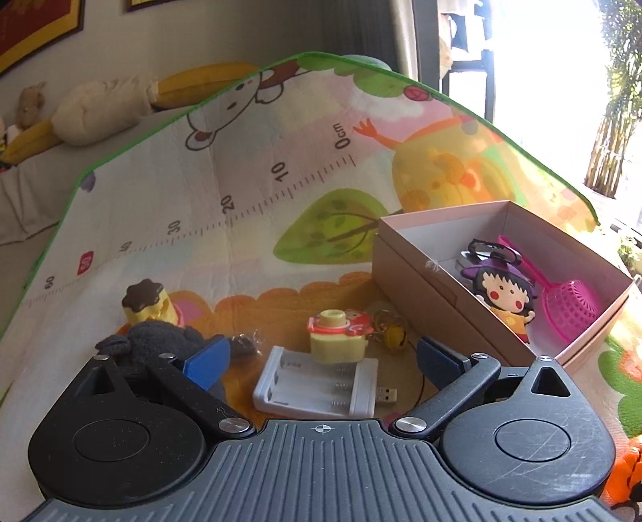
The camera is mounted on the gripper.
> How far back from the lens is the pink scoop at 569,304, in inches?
Roughly 7.8 in.
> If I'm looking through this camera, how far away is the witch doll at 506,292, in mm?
Approximately 222 mm.
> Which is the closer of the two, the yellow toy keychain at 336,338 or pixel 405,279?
That's the yellow toy keychain at 336,338.
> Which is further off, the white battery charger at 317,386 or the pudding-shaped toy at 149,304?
It would be the pudding-shaped toy.
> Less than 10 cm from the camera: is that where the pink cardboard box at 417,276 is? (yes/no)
No.
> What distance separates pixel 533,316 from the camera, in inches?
Roughly 8.4 in.
